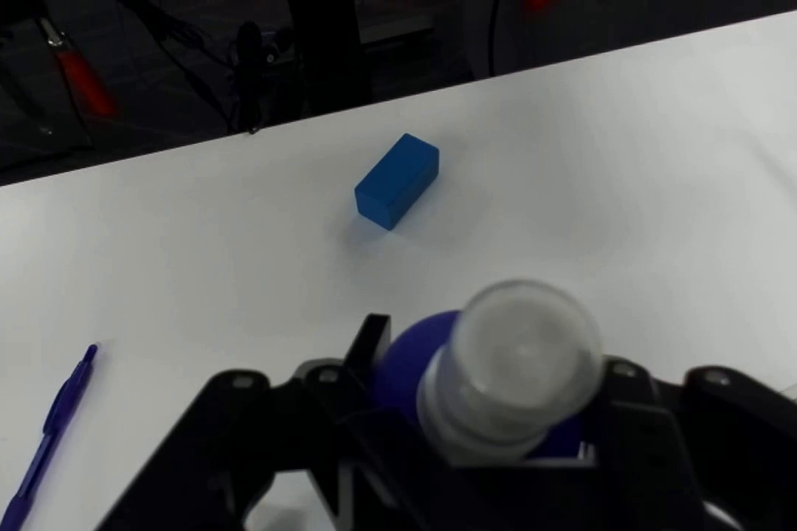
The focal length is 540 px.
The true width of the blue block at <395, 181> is 0.04 m.
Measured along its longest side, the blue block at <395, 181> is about 0.07 m.
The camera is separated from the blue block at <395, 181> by 0.37 m.
